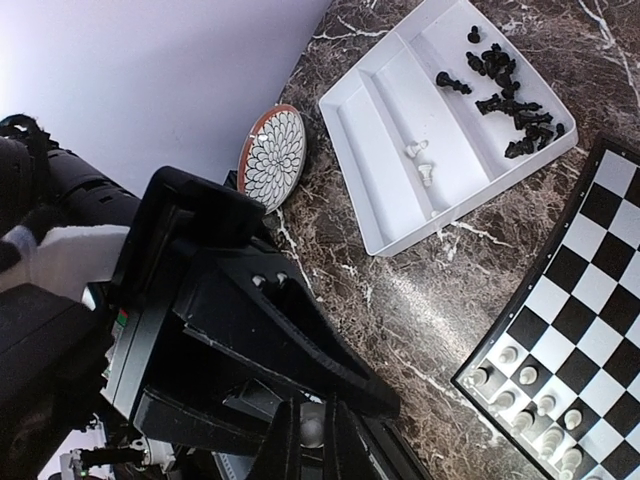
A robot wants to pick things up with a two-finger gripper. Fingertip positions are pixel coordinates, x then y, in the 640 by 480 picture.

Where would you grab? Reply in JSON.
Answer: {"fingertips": [[461, 383], [494, 371]]}

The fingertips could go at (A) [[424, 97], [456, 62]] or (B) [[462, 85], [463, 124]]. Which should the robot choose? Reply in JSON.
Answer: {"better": "A", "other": "too_narrow"}

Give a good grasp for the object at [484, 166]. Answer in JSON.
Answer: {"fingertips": [[429, 111], [478, 68]]}

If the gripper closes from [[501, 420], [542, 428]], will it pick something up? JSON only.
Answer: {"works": true}

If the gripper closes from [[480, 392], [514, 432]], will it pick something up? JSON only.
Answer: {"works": false, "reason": "slips"}

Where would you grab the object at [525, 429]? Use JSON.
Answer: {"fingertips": [[506, 410], [537, 435]]}

